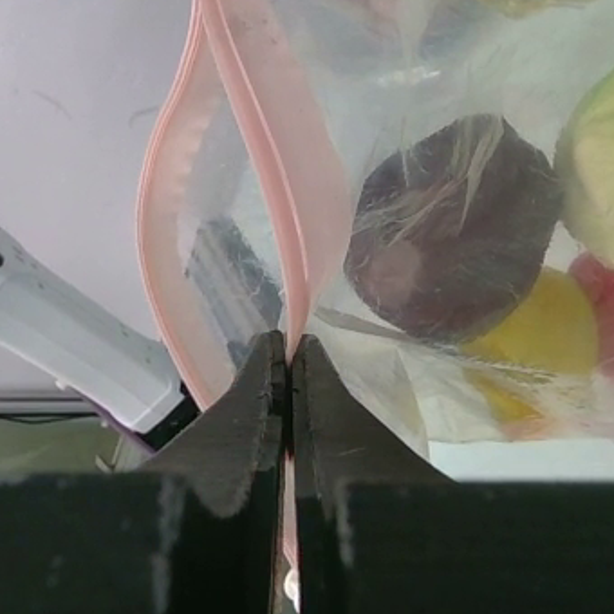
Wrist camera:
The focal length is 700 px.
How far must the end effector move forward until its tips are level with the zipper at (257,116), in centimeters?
around 3.4 cm
